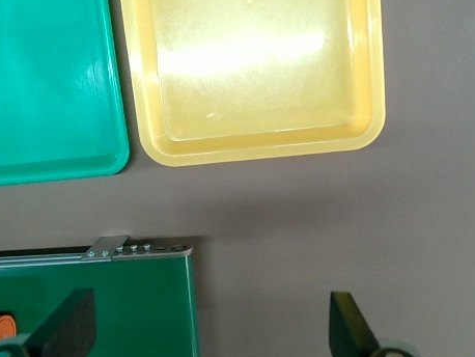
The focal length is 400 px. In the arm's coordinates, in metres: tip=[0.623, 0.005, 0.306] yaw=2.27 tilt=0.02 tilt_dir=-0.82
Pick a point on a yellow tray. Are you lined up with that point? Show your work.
Yellow tray: pixel (250, 29)
Going straight down, the gripper lands at: (236, 176)
Offset right in the picture ≈ 0.019 m
Offset up in the picture ≈ 0.163 m
Picture right, in the arm's axes = (cos(yaw), sin(yaw)) = (cos(2.27), sin(2.27)) = (-0.644, 0.765)
Picture up, in the arm's axes = (-sin(yaw), cos(yaw)) = (-0.765, -0.644)
Move = offset right × picture right + offset up × picture up = 0.019 × (-0.644, 0.765) + 0.163 × (-0.765, -0.644) = (-0.137, -0.090) m
Target = tip + move = (0.623, 0.005) + (-0.137, -0.090) = (0.486, -0.085) m
Distance to move = √((-0.137)² + (-0.090)²) = 0.164 m
Lined up (within 0.02 m)? 0.164 ≥ 0.02, so no
